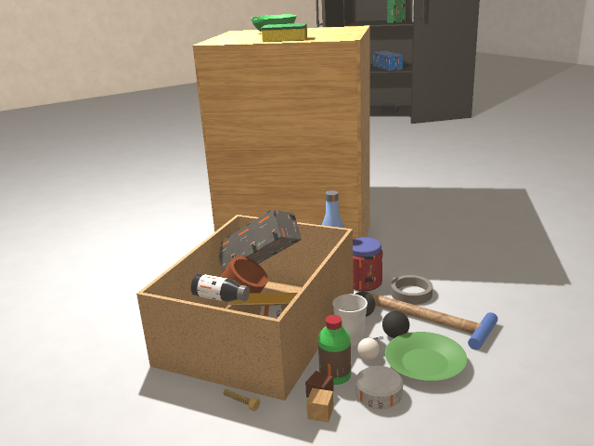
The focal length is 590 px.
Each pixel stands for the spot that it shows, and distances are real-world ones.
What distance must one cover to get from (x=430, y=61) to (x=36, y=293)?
2.003m

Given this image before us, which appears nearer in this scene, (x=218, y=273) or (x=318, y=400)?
(x=318, y=400)

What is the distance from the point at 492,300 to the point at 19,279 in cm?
120.7

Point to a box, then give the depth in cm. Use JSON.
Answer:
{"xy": [261, 238], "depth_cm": 129.5}

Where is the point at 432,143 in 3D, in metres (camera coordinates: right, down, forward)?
(0.582, -0.340, 2.509)

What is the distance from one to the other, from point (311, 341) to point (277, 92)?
1.883 feet

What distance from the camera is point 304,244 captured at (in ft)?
4.577

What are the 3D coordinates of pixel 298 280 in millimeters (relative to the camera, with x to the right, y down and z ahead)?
(3, 141, 1444)

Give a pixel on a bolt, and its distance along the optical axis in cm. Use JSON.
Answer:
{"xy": [251, 402], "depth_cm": 104.1}

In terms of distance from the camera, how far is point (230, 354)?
1.079 metres

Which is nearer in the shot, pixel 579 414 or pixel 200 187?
pixel 579 414

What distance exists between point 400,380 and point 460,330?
25.2 cm

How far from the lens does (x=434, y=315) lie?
126.1cm

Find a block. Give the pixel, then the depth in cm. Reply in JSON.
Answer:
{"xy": [319, 405], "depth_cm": 100.3}

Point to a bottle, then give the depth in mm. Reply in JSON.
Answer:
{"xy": [335, 350], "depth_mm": 1073}

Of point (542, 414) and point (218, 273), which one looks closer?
point (542, 414)

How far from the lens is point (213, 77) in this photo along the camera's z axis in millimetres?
1367

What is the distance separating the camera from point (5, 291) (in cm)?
150.3

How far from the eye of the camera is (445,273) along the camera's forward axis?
4.826 feet

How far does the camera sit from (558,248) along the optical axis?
1.564 metres

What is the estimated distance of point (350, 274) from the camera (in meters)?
1.362
